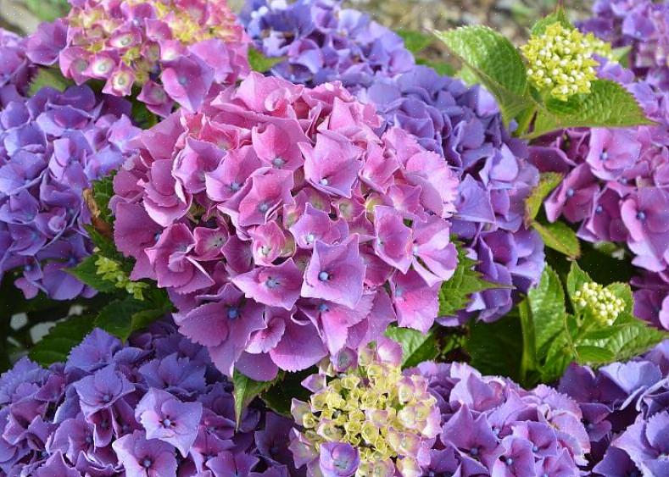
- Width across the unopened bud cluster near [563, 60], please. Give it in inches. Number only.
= 1.8
